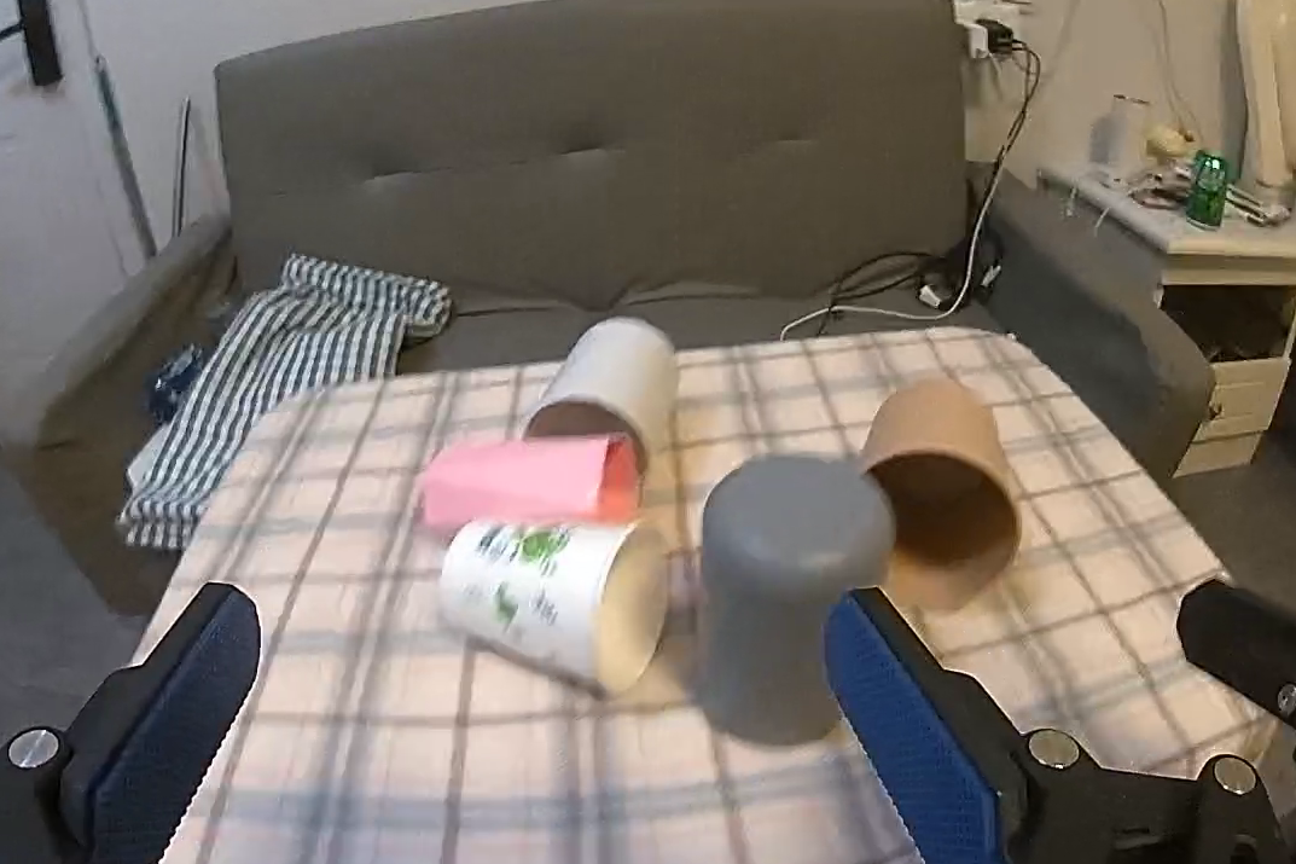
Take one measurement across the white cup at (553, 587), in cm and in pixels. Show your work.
True size ≈ 5.9 cm
Edge pixels: (552, 670), (554, 525)
Size in pixels = √((554 - 552)² + (670 - 525)²) = 145 px
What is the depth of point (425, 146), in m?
1.06
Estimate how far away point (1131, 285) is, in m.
0.69
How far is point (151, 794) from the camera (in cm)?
6.9
